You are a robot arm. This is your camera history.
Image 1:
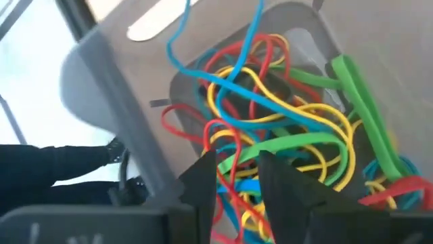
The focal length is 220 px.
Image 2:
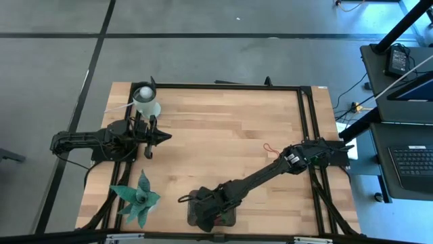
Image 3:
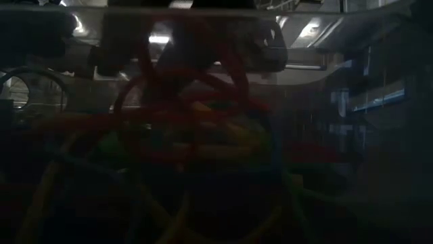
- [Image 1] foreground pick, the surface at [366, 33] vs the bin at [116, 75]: The surface at [366, 33]
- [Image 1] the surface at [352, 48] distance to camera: 12.9 centimeters
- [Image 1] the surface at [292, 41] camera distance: 13.9 centimeters
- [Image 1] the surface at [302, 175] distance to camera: 7.3 centimeters
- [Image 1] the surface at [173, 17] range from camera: 16.3 centimeters
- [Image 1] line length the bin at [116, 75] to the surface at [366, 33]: 18.5 centimeters
